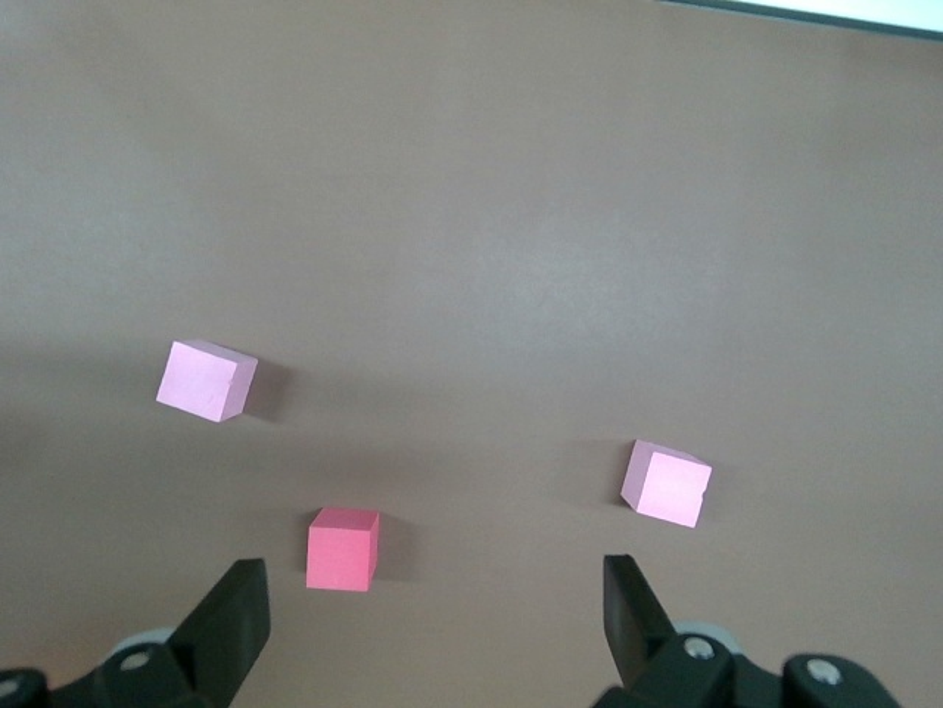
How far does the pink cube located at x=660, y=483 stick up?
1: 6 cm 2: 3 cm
1
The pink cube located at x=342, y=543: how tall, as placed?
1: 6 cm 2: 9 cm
1
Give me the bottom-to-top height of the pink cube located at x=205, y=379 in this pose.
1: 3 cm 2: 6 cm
2
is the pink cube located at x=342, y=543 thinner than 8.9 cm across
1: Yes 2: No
1
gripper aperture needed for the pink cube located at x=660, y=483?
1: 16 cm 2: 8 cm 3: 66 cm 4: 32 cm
2
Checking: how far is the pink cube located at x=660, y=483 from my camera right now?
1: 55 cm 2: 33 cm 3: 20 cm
1
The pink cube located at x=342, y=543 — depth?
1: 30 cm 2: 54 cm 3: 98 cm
2
